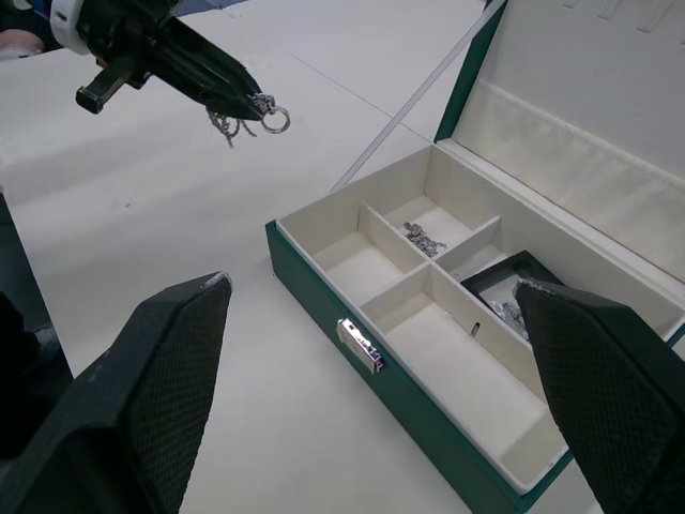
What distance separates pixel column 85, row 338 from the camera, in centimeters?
Maybe 30.1 cm.

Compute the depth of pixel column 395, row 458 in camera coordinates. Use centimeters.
About 25.0 cm from the camera.

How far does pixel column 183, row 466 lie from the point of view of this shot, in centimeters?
It's 7.3 cm away.

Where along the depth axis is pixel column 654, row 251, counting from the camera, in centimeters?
Roughly 27.8 cm.

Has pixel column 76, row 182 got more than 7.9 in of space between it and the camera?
Yes

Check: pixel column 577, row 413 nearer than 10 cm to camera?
Yes

